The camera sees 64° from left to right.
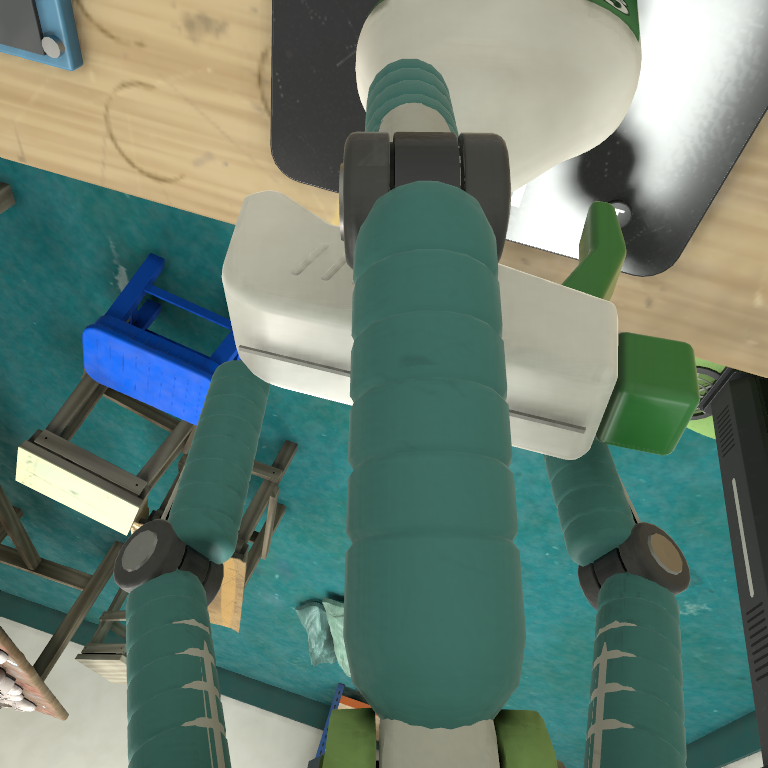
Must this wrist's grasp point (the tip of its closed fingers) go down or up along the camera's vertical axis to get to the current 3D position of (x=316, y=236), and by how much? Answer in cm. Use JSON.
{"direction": "up", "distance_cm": 1.9}

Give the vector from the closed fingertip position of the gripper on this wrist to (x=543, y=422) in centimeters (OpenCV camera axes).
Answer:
(2.4, 1.8, -2.3)

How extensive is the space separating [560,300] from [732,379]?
112.4cm

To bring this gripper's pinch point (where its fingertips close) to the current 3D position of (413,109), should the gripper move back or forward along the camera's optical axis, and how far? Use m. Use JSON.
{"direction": "back", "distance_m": 0.051}

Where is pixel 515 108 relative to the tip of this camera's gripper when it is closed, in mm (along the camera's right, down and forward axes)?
(33, -66, 42)

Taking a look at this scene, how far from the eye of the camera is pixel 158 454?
160.7 cm

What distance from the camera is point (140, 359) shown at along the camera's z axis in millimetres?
1419

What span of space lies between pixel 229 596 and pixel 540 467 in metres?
0.998

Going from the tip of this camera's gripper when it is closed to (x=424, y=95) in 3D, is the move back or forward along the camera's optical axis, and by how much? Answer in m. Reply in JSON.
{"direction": "back", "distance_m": 0.044}

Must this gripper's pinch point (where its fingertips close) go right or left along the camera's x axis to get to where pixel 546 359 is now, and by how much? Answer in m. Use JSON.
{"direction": "right", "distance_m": 0.023}

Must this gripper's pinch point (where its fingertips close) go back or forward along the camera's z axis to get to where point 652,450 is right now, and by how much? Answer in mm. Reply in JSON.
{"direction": "back", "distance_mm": 20}

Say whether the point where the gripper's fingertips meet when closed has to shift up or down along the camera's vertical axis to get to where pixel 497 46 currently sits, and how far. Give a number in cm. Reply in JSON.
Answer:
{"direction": "up", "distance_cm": 9.3}

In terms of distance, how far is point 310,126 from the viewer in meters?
0.370

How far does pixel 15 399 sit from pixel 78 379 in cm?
39.3

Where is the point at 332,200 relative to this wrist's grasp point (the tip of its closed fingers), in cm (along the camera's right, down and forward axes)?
(-3.9, -11.4, 29.1)

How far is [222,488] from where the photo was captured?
0.121 meters

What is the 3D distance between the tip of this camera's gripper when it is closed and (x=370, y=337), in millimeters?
79

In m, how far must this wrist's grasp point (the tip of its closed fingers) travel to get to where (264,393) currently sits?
0.038

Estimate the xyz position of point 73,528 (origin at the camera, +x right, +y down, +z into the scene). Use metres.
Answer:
(-1.489, 0.693, 2.950)

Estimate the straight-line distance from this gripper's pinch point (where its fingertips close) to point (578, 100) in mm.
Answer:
112
